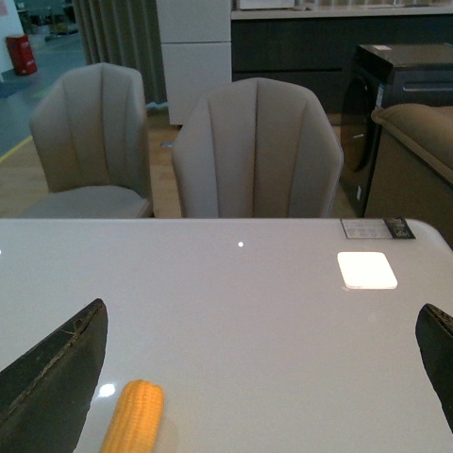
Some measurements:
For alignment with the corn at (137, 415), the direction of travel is left.
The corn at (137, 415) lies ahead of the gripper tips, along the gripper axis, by 0.159 meters.
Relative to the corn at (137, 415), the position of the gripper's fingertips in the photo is higher.
